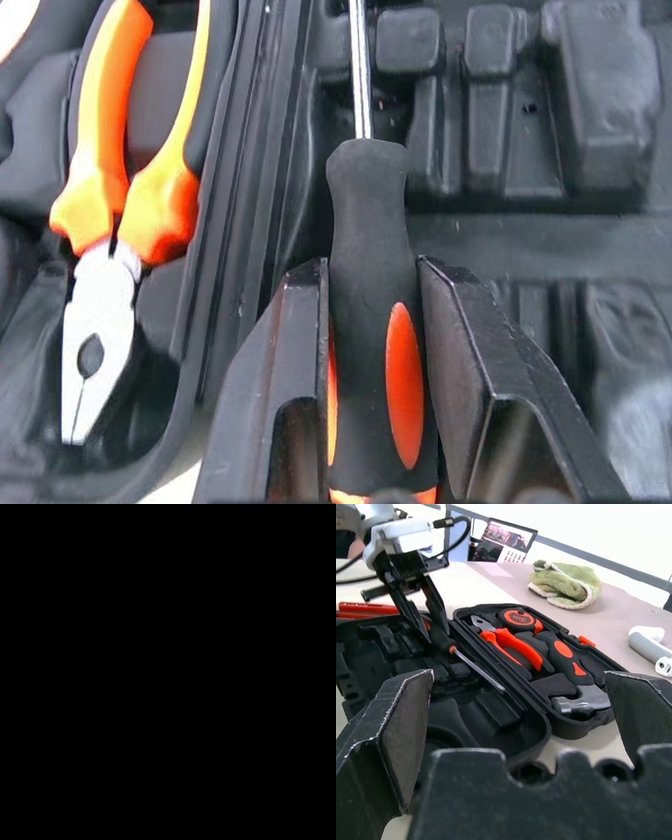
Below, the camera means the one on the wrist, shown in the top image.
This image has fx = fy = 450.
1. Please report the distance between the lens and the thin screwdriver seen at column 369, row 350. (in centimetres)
Around 8.5 cm
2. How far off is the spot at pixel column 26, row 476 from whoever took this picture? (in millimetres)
Around 104 mm
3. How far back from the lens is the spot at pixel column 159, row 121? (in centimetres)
Around 13.0 cm
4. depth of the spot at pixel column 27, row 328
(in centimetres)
Around 11.9 cm
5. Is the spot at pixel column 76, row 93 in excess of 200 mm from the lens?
No
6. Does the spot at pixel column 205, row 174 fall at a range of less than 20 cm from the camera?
Yes
